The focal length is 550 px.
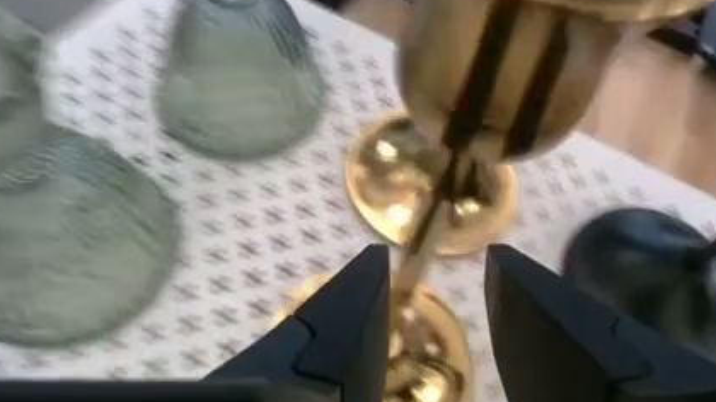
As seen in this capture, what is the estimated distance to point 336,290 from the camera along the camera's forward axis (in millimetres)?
84

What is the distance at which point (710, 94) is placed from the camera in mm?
476

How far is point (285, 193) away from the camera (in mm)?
207

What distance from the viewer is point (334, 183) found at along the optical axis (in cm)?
21.1

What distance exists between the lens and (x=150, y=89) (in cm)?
22.5

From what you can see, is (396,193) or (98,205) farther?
(396,193)

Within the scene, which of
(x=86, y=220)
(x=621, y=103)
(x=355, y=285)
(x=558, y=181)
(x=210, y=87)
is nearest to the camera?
(x=355, y=285)

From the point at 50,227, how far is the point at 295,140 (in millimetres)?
94

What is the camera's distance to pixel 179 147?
0.21 metres

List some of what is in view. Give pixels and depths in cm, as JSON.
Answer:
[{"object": "gold stem", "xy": [421, 234], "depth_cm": 19.5}]

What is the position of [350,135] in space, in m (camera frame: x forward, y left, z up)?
(0.223, 0.003, 0.027)

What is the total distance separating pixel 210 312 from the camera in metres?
0.18

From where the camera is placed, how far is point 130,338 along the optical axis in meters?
0.18

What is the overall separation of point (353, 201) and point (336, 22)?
0.10 meters

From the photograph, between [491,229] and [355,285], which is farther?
[491,229]

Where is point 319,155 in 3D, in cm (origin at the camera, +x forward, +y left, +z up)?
(21.7, 1.5, 1.8)

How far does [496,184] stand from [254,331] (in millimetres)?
103

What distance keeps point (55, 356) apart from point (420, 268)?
0.12m
